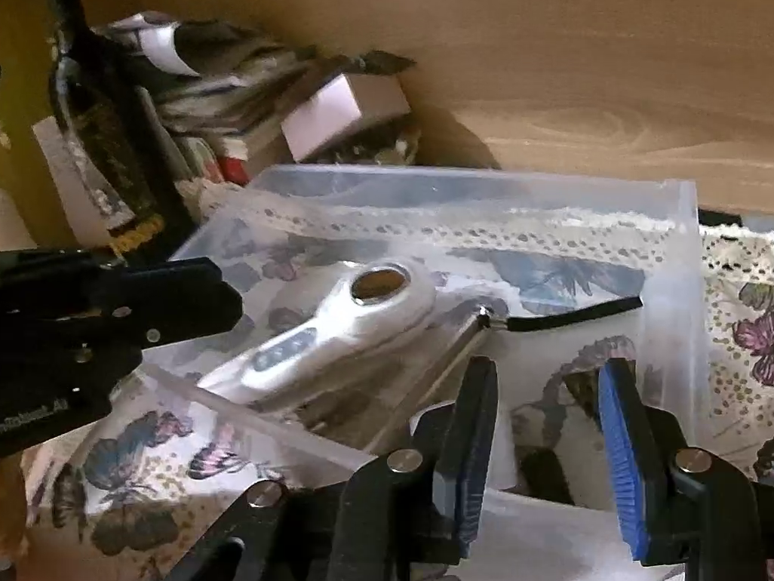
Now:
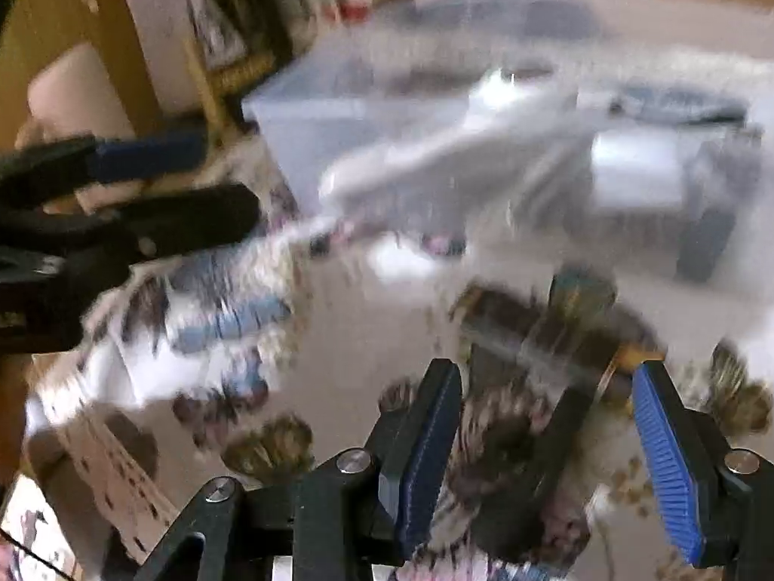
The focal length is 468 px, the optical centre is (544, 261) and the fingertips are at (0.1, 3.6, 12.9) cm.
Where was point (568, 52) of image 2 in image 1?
[445, 218]
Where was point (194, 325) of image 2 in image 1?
[111, 521]
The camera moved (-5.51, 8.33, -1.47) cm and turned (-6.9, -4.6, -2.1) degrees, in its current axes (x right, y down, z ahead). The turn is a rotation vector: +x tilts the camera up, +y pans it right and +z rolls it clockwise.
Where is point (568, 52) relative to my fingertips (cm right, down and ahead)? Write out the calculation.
Match in image 1: (445, 218)
Lens distortion: too large to triangulate
Depth by eye ≈ 30.8 cm
Right of the camera ≈ 1.7 cm
Down from the camera ≈ -14.8 cm
From the fingertips = (right, down, depth) - fingertips = (1.7, -14.8, 30.8) - (0.1, 3.6, 12.9) = (1.6, -18.4, 17.9) cm
Between the fingers? no
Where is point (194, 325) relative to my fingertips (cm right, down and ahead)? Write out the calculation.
Match in image 1: (111, 521)
Lens distortion: too large to triangulate
Depth by eye ≈ 18.4 cm
Right of the camera ≈ -17.5 cm
Down from the camera ≈ 3.2 cm
From the fingertips = (right, down, depth) - fingertips = (-17.5, 3.2, 18.4) - (0.1, 3.6, 12.9) = (-17.6, -0.4, 5.5) cm
Between the fingers? no
